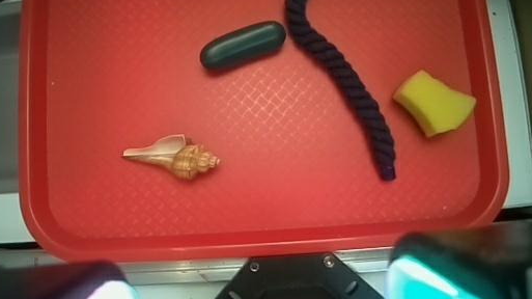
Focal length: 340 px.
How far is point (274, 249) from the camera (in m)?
0.274
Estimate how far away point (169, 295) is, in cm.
29.4
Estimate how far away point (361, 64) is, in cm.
30.7
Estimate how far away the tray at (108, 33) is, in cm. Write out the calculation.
Real size: about 41.7 cm
Opposite edges: (19, 94), (495, 68)
Apparent size = sqrt((495 - 19)^2 + (94 - 68)^2) = 477 px
Distance from the camera = focal length * real size / apparent size = 340 * 41.7 / 477 = 29.7 cm
